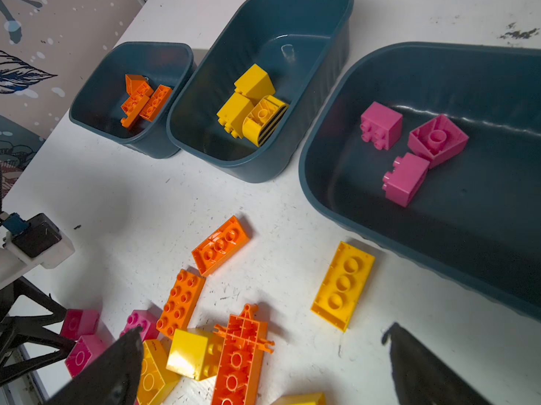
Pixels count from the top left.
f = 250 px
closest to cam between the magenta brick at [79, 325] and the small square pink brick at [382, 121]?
small square pink brick

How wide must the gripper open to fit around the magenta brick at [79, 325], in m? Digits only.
0.040

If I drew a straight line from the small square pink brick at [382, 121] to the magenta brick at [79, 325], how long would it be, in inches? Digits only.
15.8

